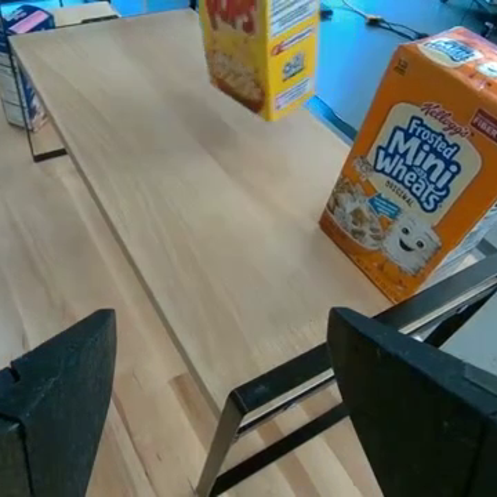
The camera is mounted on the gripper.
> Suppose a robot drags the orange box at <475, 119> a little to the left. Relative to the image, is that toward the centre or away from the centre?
toward the centre
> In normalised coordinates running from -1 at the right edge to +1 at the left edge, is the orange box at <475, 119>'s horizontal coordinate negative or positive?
negative
